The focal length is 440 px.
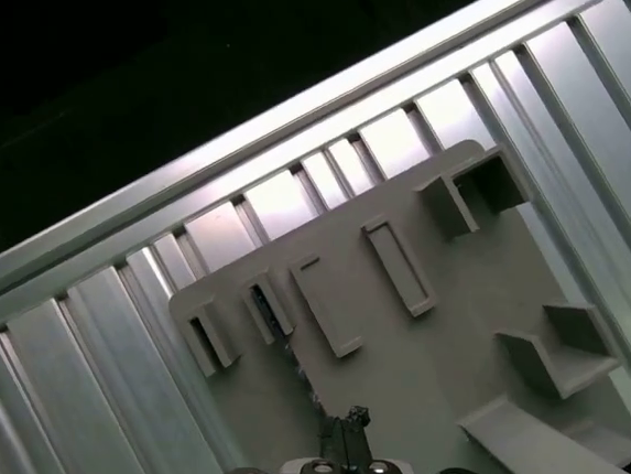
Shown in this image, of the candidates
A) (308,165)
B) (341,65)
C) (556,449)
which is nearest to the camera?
(556,449)

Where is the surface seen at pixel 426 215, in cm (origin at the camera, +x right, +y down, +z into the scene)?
(6.5, -1.2, 25.6)

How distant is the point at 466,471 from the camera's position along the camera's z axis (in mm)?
113

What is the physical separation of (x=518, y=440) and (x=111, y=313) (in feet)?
0.743

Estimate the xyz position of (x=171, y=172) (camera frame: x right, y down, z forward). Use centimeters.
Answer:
(-8.6, -3.8, 25.9)

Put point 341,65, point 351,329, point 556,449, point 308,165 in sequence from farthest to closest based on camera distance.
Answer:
point 341,65
point 308,165
point 351,329
point 556,449

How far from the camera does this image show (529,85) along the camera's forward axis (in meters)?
0.274

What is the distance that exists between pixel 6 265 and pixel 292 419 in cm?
19.0

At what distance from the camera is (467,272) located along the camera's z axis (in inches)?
9.98

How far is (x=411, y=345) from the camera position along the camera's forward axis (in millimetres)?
249

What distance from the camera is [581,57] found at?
27.6cm

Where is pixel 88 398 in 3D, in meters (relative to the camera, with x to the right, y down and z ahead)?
(-0.131, 0.093, 0.246)

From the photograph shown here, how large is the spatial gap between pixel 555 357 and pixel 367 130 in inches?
6.69

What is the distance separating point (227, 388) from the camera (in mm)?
245

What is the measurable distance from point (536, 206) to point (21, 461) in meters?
0.339

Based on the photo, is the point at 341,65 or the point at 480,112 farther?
the point at 341,65

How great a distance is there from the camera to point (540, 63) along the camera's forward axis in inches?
10.84

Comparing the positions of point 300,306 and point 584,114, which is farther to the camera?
point 584,114

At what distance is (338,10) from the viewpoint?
1100mm

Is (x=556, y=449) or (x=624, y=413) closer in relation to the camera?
(x=556, y=449)

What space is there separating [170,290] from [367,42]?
100.7cm

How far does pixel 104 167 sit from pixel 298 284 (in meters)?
0.961

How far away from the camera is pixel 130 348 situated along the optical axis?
25.0 cm
